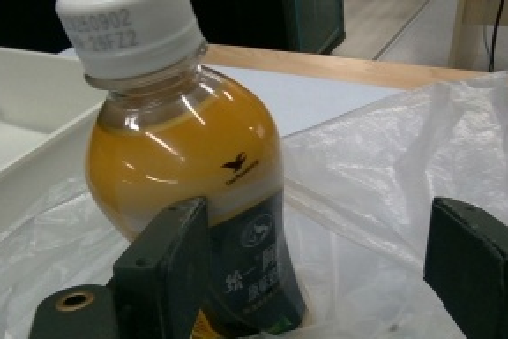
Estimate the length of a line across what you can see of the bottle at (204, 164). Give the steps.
Actual size: about 5.3 cm
Edge pixels: (89, 185), (279, 152)
Size in pixels = sqrt((279 - 89)^2 + (185 - 152)^2) = 193 px
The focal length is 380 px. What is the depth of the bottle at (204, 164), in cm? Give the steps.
Distance = focal length * actual size / size in pixels = 380 * 5.3 / 193 = 10.4 cm
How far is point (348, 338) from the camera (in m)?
0.17
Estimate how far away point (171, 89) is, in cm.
9.5
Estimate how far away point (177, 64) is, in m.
0.09
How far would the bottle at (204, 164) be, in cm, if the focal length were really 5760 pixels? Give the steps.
Distance = focal length * actual size / size in pixels = 5760 * 5.3 / 193 = 158.2 cm
